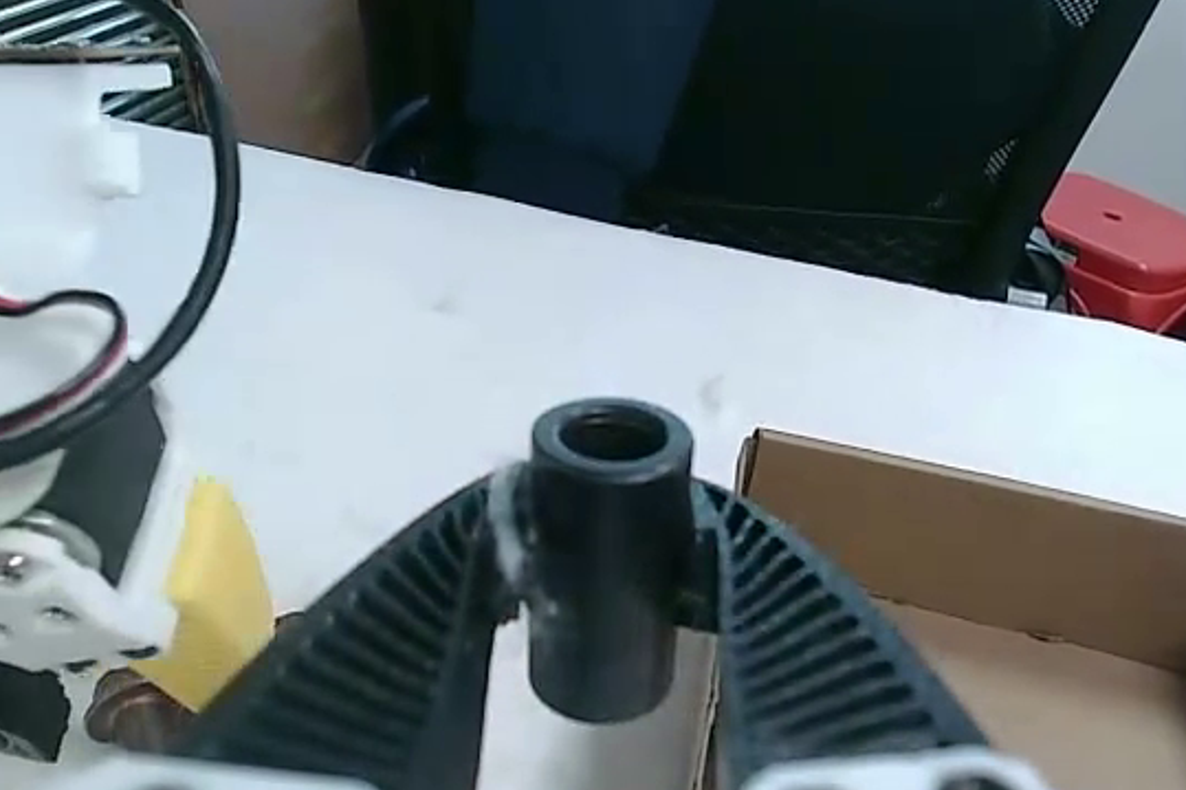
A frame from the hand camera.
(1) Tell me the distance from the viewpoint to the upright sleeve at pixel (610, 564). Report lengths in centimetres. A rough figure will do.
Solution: It's roughly 11 cm from the lens.
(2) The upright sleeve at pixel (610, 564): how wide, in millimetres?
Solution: 23 mm or so.
